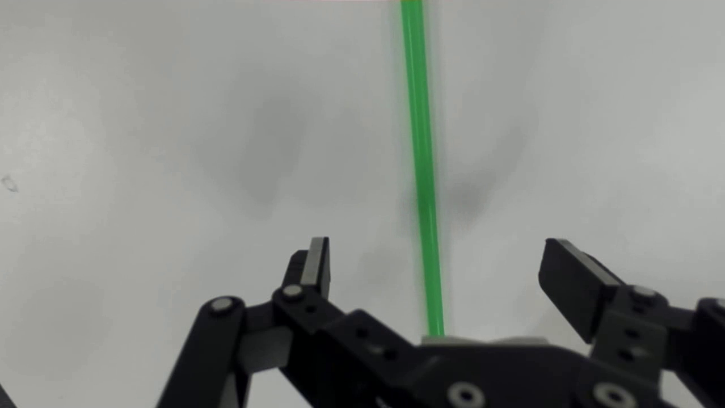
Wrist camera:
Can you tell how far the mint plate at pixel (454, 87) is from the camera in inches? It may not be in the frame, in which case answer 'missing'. missing
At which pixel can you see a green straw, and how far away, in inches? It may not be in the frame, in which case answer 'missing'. (422, 159), 6.8 inches
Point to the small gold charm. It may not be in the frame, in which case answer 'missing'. missing
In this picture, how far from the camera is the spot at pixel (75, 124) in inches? 6.9 inches.
